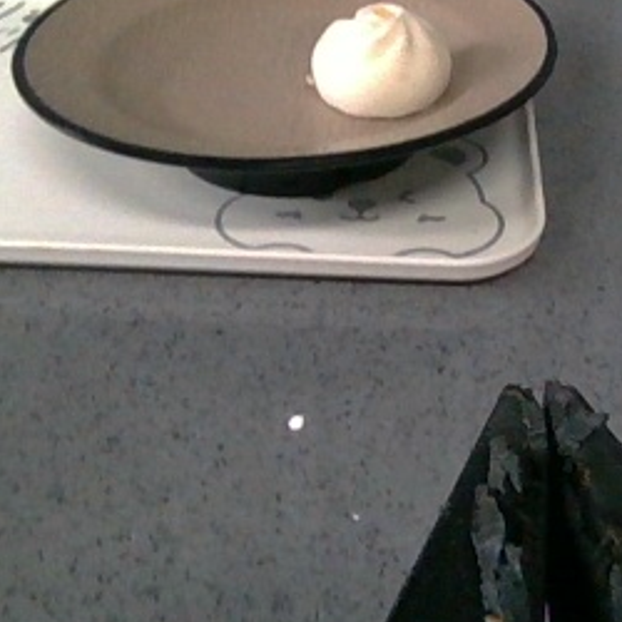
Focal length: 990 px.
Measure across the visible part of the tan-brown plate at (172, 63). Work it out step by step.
Actual span ≈ 21.4 cm
Edges: (13, 68), (551, 68)
Apparent span = 551 - 13 = 538 px
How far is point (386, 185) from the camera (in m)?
0.42
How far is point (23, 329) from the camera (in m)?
0.34
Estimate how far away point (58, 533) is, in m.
0.27
